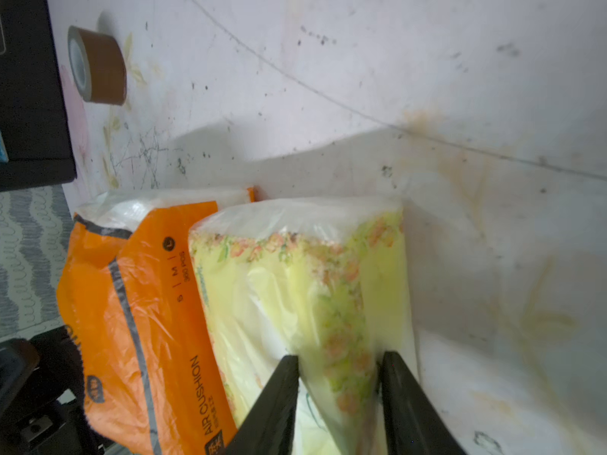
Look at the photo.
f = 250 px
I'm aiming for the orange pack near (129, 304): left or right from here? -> From what I can see, left.
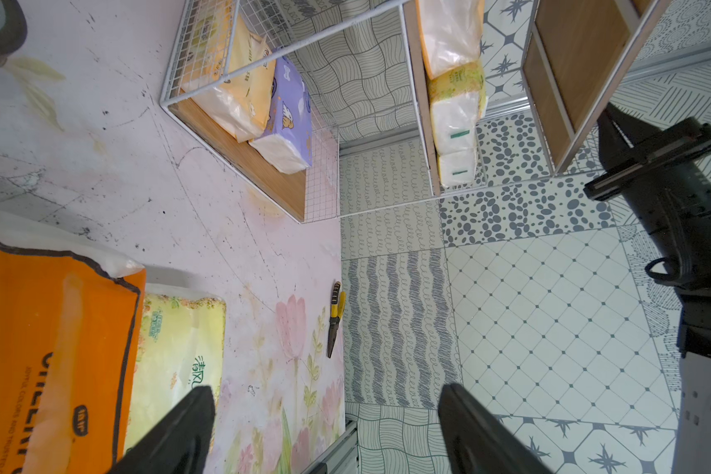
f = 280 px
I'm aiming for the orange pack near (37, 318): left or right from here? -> From what I can see, left.
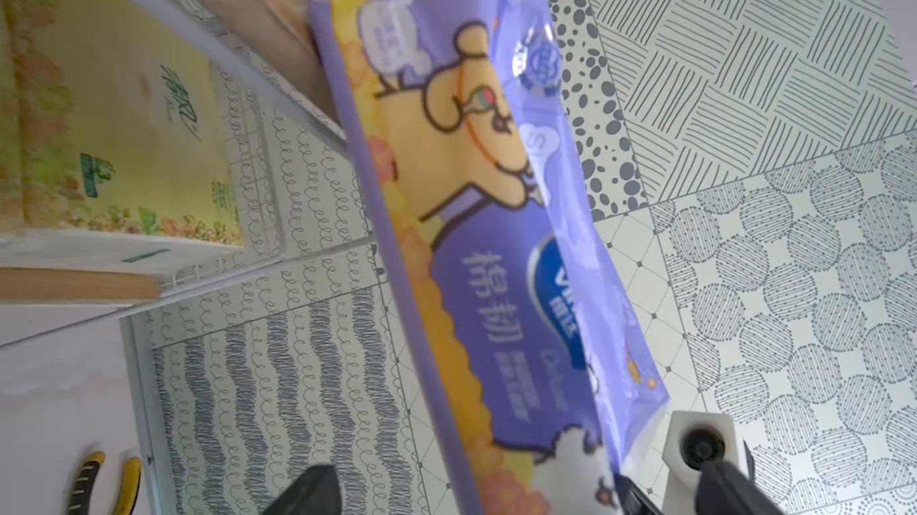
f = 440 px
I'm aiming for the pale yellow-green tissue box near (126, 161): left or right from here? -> From what I can see, left.
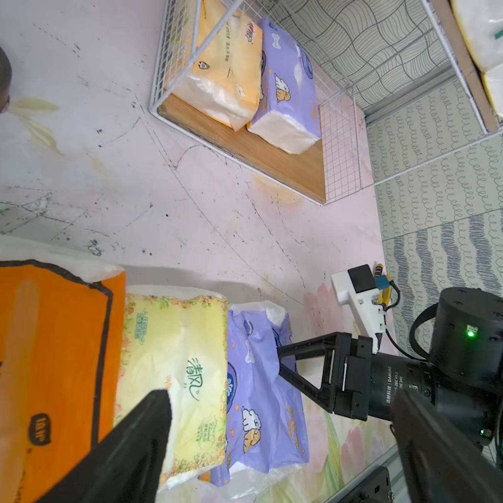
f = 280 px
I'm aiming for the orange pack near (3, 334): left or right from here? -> From what I can see, left.
